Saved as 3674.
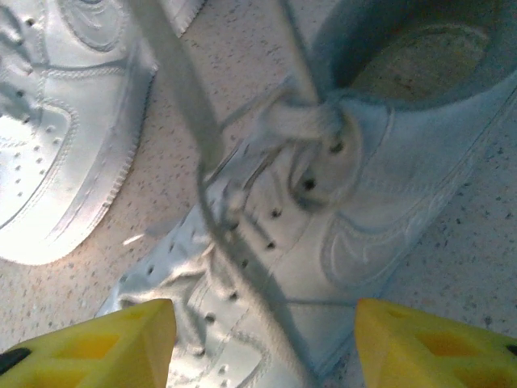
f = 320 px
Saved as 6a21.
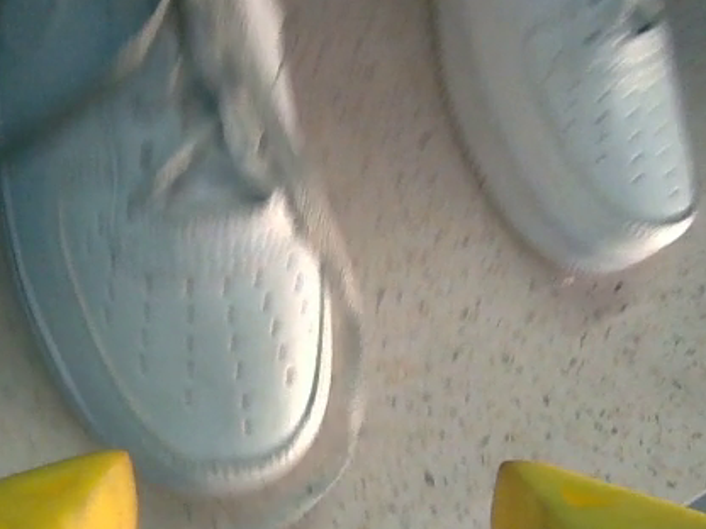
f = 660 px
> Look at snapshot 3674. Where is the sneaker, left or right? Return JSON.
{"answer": "left"}
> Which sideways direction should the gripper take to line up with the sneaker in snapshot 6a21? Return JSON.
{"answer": "right"}
